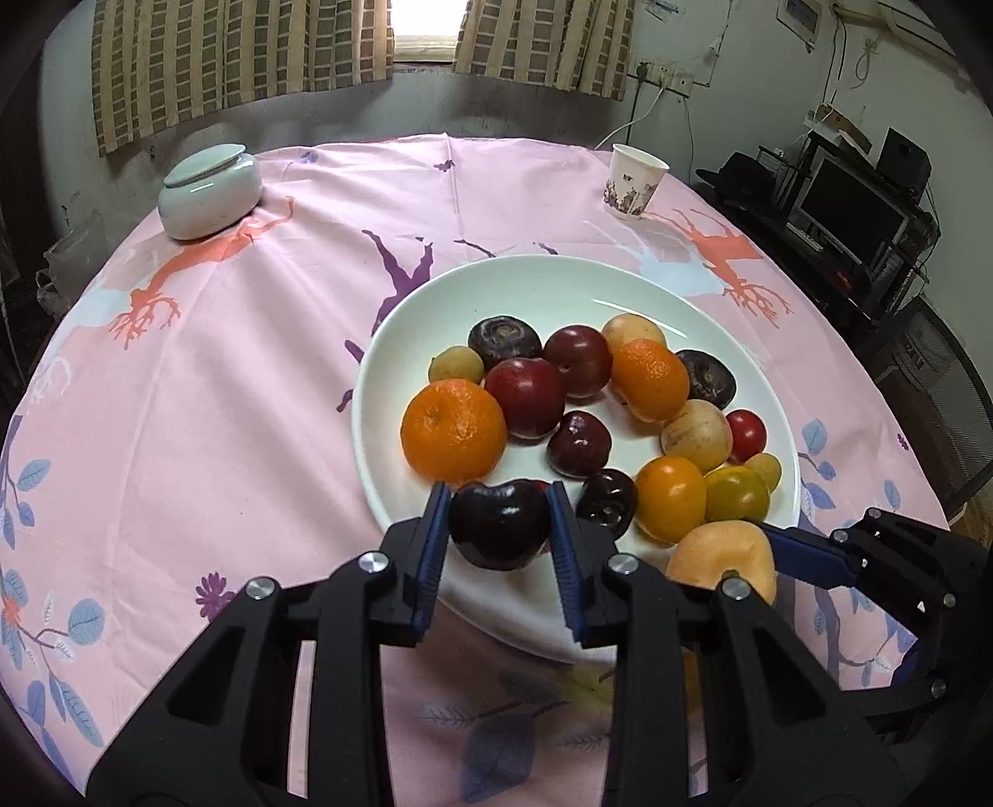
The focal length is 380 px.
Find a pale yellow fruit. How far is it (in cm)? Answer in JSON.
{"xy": [457, 362], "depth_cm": 19.4}
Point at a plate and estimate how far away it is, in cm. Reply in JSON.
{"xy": [553, 292], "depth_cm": 26.1}
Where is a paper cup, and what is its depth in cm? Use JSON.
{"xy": [636, 172], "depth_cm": 35.9}
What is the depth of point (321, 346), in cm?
22.1
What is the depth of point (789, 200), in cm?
105.3
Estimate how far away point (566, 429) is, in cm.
17.8
